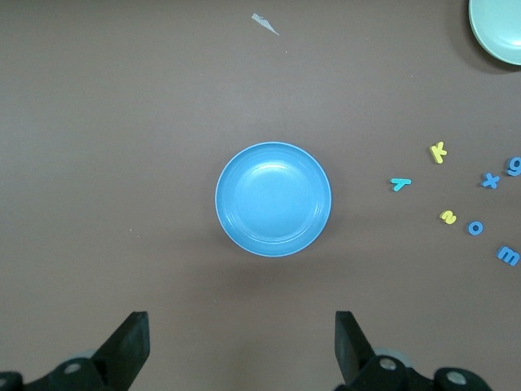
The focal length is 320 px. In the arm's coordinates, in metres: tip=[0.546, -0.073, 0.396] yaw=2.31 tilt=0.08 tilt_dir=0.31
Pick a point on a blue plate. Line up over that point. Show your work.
Blue plate: pixel (273, 191)
Going straight down, the gripper lands at: (264, 199)
Error right in the image ≈ 0.016 m
Error up in the image ≈ 0.013 m
Image right, in the arm's axes = (cos(yaw), sin(yaw)) = (cos(2.31), sin(2.31)) = (-0.674, 0.739)
Image up, in the arm's axes = (-sin(yaw), cos(yaw)) = (-0.739, -0.674)
Move = error right * image right + error up * image up = 0.016 * (-0.674, 0.739) + 0.013 * (-0.739, -0.674) = (-0.020, 0.003) m
Target = tip + move = (0.546, -0.073) + (-0.020, 0.003) = (0.526, -0.070) m
Length of the move = sqrt((-0.020)^2 + 0.003^2) = 0.02022 m
Lined up before the move (within 0.02 m)? 0.02022 >= 0.02, so no
